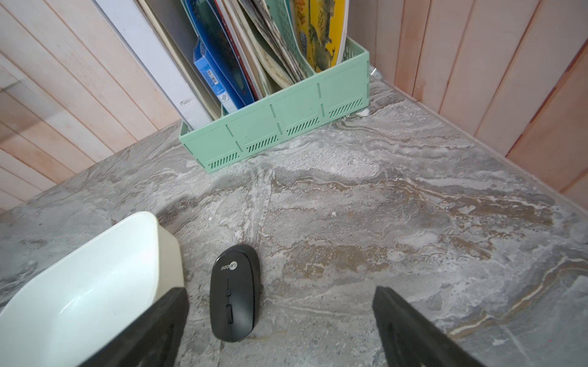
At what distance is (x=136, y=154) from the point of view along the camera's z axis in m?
0.556

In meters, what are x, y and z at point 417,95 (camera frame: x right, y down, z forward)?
(0.266, -0.156, 0.402)

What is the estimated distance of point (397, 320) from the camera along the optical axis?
83mm

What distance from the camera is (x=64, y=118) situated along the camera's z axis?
0.513m

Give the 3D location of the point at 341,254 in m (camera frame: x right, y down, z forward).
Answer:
(0.071, 0.082, 0.245)

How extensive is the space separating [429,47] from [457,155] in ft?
0.620

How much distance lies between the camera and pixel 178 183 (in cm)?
42.3

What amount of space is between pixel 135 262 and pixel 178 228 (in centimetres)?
8.0

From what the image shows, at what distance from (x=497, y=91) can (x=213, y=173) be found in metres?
0.451

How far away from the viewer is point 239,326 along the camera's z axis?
0.723ft

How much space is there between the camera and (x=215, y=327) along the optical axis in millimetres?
226

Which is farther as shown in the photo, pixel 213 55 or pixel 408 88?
pixel 408 88

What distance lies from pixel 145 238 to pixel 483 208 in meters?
0.445

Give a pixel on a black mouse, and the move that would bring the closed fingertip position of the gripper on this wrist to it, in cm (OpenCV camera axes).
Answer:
(235, 292), offset (-5.3, 6.7, 13.8)

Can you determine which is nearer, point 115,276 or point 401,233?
point 401,233

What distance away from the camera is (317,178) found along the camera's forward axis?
12.57 inches

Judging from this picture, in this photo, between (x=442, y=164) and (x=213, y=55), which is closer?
(x=442, y=164)

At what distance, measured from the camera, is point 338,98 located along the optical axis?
350mm
